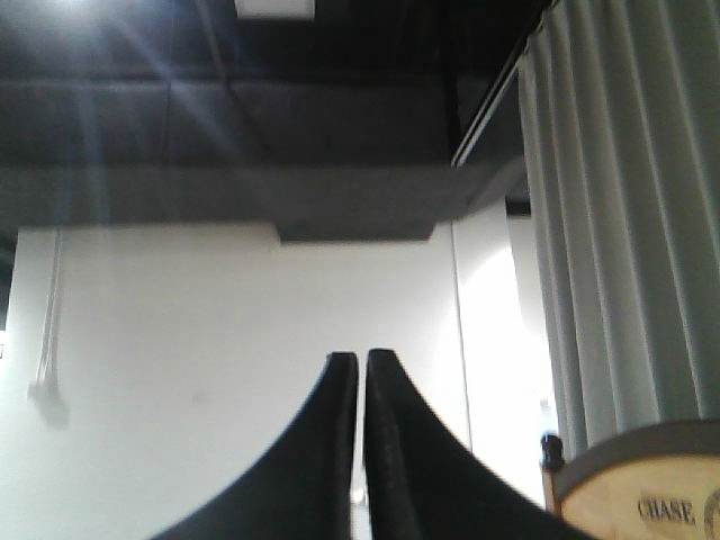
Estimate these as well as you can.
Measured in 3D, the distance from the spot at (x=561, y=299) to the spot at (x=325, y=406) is 162.4 centimeters.
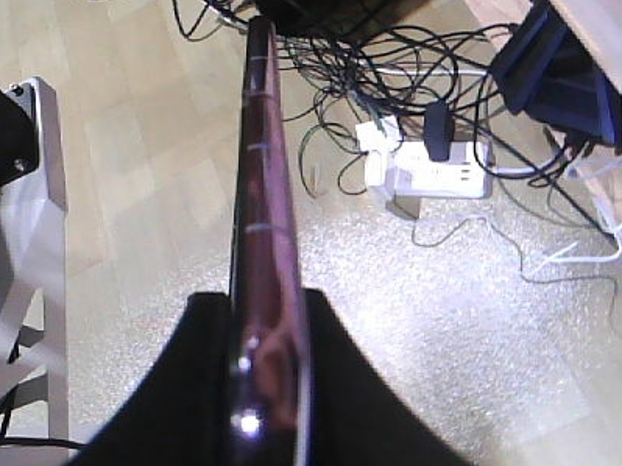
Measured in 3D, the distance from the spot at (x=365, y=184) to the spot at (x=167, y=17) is 94.8 centimeters.
